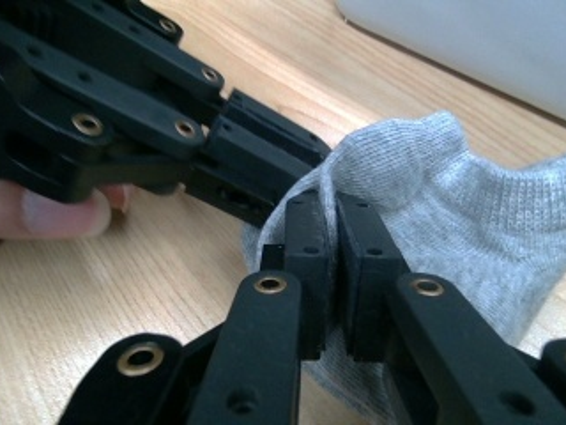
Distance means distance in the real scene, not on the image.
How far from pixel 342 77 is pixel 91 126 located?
4.88 inches

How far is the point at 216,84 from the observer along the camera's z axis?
11.9 centimetres

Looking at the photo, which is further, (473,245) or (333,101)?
(333,101)

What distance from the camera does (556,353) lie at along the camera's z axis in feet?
0.175

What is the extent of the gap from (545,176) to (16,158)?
5.32 inches

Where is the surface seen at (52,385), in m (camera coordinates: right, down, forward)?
(-0.068, 0.051, 0.115)

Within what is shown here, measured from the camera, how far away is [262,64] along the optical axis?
18.8cm

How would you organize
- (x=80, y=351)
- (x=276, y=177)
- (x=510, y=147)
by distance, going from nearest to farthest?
1. (x=276, y=177)
2. (x=80, y=351)
3. (x=510, y=147)

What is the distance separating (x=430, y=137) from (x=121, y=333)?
107 mm

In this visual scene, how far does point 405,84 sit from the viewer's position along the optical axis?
6.67 inches

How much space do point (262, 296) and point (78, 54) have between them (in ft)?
0.308

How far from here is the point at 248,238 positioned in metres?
0.119

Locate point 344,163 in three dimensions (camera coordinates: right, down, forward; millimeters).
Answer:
(15, -12, 94)

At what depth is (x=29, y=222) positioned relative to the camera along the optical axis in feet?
0.344

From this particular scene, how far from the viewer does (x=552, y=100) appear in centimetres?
14.2

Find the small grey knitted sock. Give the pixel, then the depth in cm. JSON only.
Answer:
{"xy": [487, 213], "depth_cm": 10.6}

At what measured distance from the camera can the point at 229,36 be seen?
204 mm

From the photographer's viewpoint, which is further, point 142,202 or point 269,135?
point 142,202
